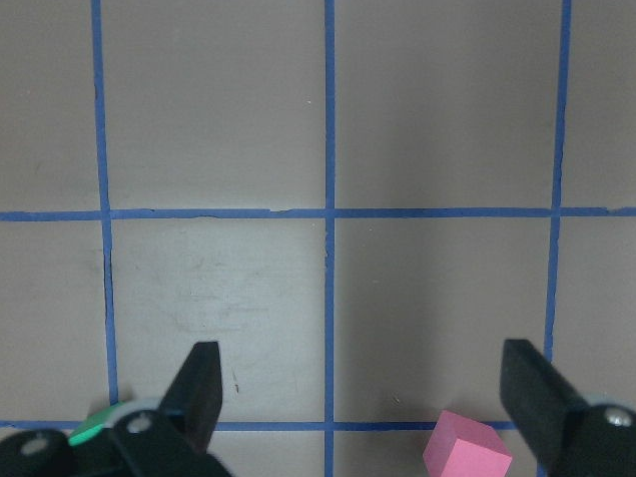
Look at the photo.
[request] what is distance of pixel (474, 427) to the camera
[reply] 49.4cm
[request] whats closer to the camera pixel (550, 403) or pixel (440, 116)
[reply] pixel (550, 403)
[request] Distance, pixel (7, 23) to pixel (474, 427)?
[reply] 64.2cm
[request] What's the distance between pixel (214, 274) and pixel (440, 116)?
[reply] 29.0cm
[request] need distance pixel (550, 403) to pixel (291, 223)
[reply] 40.1cm
